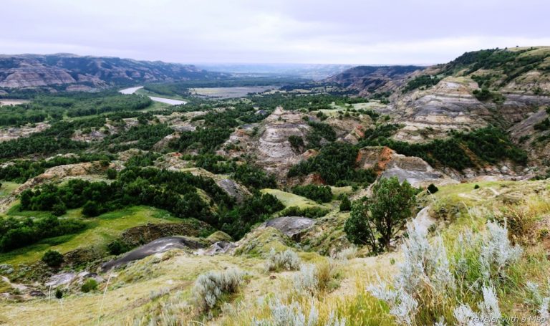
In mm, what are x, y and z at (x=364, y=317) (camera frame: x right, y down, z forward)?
(1196, 2050, 3619)

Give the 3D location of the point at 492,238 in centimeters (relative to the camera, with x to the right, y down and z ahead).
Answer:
(331, 115, 414)

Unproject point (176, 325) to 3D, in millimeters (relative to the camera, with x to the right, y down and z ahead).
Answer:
(-2269, 3746, 6266)

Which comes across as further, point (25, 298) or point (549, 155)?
point (549, 155)

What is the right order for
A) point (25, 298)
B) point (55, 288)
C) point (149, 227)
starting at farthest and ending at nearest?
point (149, 227), point (55, 288), point (25, 298)

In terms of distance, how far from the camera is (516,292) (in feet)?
10.8

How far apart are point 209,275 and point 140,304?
521 cm

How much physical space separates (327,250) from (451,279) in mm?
22761

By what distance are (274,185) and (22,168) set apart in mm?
54698

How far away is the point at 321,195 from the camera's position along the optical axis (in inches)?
2074

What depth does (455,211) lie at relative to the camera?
19.8 meters

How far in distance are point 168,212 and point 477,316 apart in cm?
3800

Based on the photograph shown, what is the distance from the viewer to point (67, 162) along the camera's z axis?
56.2 metres

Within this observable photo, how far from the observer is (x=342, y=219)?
99.1 feet

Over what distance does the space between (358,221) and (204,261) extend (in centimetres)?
1145

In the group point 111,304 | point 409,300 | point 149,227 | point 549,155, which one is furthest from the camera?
point 549,155

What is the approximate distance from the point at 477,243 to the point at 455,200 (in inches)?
781

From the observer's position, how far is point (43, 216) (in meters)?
29.2

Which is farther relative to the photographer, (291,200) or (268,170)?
(268,170)

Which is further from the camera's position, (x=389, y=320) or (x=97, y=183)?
(x=97, y=183)

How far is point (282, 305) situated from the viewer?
3467 millimetres

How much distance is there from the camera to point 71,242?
25.8 metres

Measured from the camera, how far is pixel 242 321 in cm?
437
